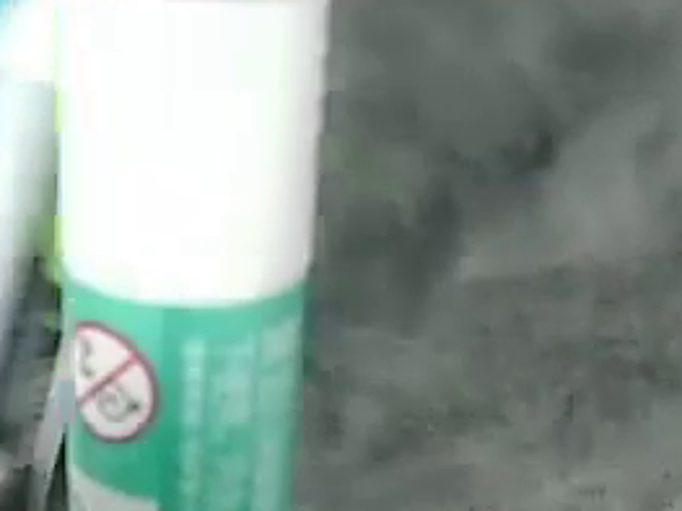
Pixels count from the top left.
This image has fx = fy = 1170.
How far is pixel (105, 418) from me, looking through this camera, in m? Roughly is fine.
0.10
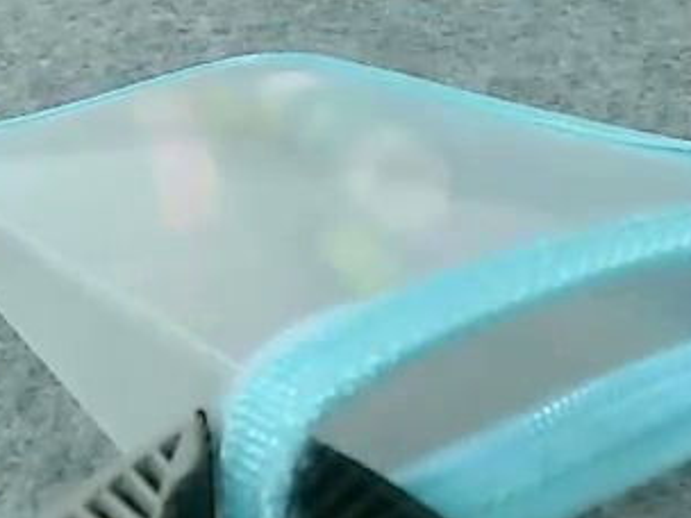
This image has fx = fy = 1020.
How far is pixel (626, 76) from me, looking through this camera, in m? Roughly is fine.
0.32
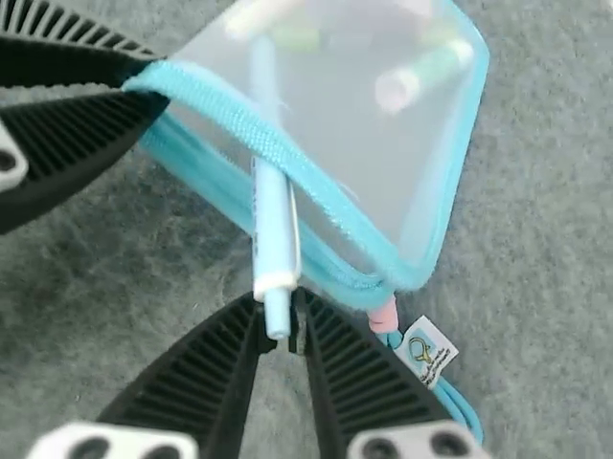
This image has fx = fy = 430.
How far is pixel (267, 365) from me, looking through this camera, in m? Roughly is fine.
0.21
